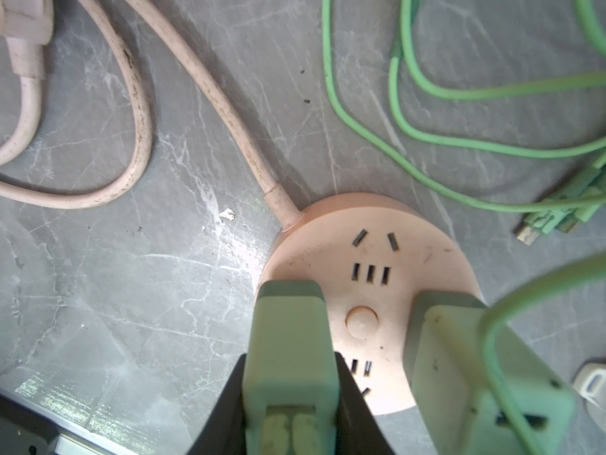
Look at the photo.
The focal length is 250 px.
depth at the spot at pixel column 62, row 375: 0.176 meters
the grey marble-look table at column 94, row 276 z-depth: 0.153 meters
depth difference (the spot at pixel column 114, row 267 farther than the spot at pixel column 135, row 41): 0.033 meters
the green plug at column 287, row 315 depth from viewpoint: 0.087 meters
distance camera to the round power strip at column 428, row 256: 0.106 meters
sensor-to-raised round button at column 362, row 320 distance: 0.111 meters
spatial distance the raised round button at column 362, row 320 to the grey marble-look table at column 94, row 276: 0.160 meters
